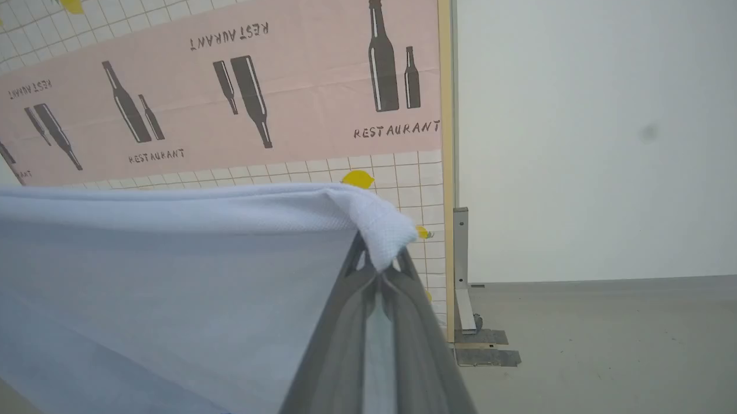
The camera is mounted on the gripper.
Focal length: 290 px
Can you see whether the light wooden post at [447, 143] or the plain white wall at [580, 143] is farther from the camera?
The plain white wall.
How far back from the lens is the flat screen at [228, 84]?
59.2 centimetres.
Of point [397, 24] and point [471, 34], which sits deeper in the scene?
Point [471, 34].
